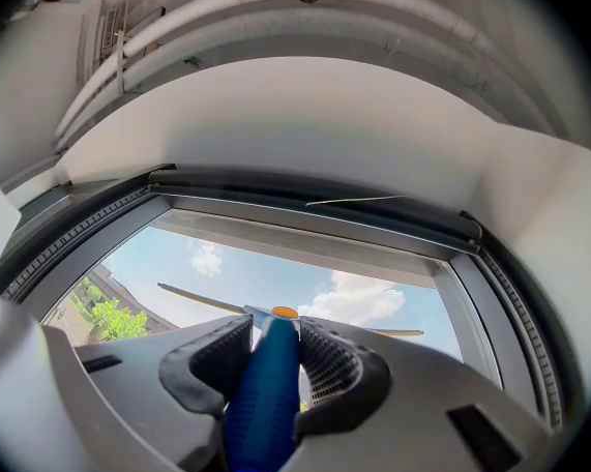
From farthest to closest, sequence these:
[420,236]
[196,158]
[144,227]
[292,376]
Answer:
[196,158] → [144,227] → [420,236] → [292,376]

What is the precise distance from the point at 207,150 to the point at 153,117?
240mm

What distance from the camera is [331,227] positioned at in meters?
0.312

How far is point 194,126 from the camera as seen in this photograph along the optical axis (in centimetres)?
31.2

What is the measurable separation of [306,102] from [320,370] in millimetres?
401

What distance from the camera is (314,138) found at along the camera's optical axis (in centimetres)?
30.7

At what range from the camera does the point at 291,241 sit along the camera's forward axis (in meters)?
0.355

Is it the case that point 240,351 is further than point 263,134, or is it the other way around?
point 263,134

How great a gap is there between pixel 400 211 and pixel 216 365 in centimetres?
31.7

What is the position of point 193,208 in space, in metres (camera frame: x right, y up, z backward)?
(-0.264, 0.074, -0.350)

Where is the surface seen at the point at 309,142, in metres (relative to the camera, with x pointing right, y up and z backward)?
(0.035, 0.205, -0.313)

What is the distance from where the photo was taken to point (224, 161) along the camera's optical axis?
363 mm

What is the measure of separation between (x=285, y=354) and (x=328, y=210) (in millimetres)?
212

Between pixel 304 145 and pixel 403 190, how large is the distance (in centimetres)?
25.4

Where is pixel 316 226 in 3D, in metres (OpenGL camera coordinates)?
(0.043, 0.020, -0.321)

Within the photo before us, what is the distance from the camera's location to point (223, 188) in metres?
0.274

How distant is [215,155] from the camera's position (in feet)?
1.164

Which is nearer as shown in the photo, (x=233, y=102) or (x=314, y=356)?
(x=314, y=356)

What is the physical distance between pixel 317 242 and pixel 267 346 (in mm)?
278

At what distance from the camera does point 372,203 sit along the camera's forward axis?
0.835 ft

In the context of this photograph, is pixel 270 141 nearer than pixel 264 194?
No

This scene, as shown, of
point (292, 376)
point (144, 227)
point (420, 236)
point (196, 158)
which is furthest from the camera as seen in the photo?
point (196, 158)

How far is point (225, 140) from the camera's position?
33.0 cm
